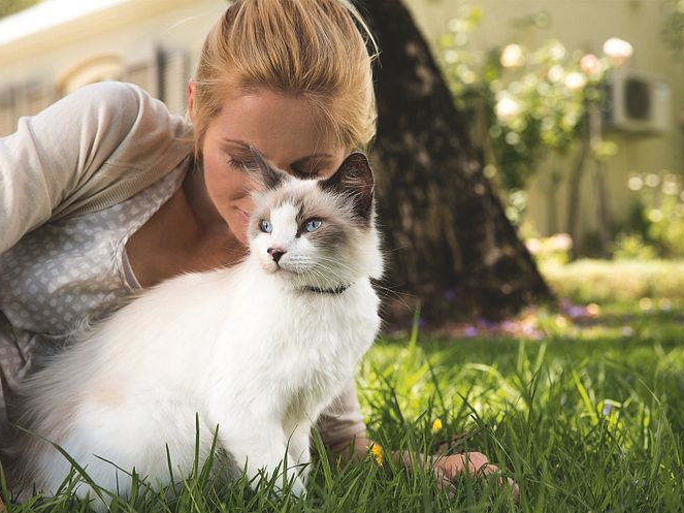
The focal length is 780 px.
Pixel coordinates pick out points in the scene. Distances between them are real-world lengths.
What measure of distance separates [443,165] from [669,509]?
11.6ft

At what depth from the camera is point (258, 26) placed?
1.80 m

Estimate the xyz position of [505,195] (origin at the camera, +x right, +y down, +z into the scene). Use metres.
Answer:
(1.97, -0.73, 9.37)

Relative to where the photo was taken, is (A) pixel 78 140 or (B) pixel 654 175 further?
(B) pixel 654 175

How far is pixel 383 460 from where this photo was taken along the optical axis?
1757 mm

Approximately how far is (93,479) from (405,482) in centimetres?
62

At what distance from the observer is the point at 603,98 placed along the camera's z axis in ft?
34.0

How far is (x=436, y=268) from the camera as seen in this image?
4.66 metres

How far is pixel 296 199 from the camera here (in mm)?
1584

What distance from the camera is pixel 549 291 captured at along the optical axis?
520cm

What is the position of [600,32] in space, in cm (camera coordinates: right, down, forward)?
(379, -328, 1134)

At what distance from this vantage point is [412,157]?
15.1 feet

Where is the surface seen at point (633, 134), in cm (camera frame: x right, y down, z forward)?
(439, -183, 1165)

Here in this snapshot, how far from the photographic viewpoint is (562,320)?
192 inches

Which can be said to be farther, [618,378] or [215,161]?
[618,378]

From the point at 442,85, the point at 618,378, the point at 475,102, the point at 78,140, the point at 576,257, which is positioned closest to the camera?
the point at 78,140

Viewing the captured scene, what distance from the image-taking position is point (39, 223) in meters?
1.77

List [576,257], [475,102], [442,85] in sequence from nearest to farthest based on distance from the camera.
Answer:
[442,85], [475,102], [576,257]

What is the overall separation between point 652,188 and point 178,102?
7.04m

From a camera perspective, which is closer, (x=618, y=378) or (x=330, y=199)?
(x=330, y=199)

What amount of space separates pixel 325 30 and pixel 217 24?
0.97 ft

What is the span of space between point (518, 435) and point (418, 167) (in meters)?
2.84

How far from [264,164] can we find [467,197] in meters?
3.38
